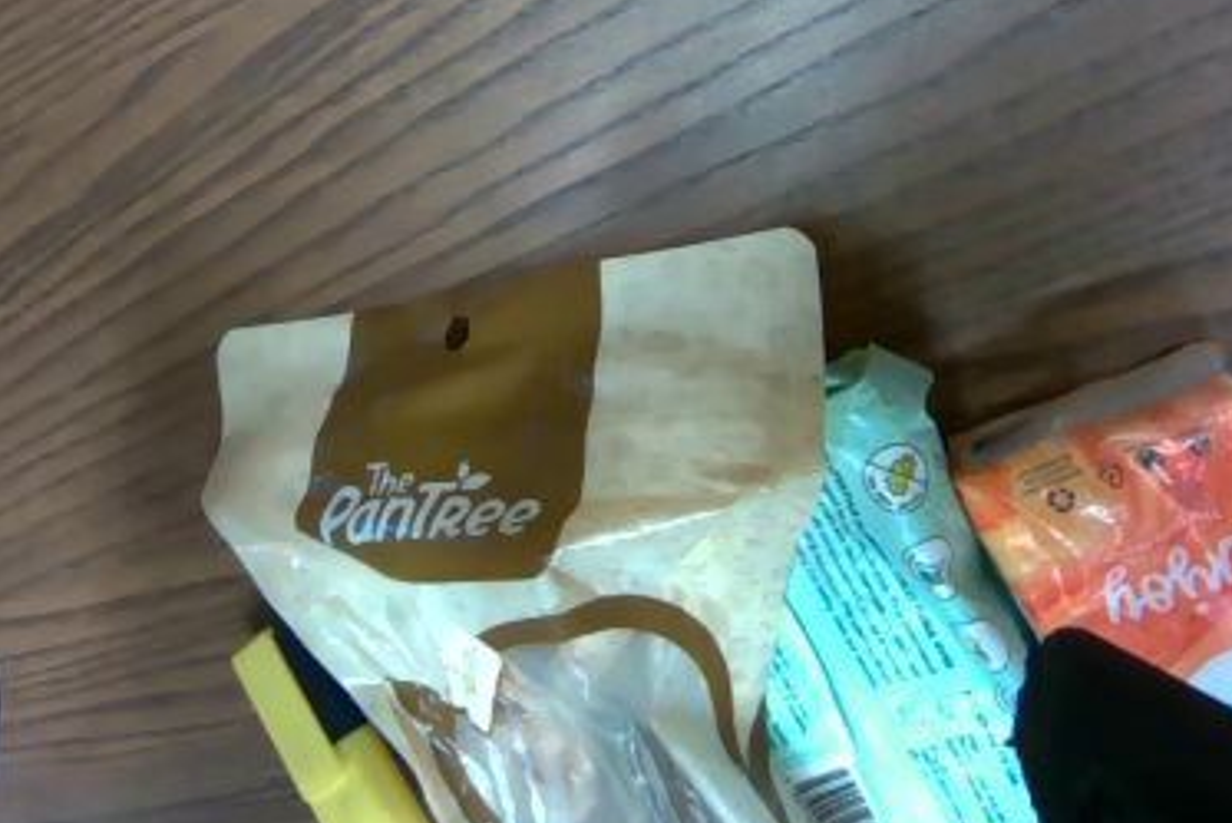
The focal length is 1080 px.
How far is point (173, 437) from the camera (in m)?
0.28
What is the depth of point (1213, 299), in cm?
19.8
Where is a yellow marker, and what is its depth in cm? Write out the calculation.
Position in the image: (348, 781)
Endpoints: (302, 791), (385, 743)
Apparent span = √((385 − 302)² + (791 − 743)²) = 96 px
Real span ≈ 2.4 cm
Distance = focal length × real span / apparent span = 1080 × 2.4 / 96 = 27.0 cm
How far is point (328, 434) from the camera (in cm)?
23.7
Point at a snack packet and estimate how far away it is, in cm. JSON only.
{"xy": [516, 470], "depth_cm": 20.2}
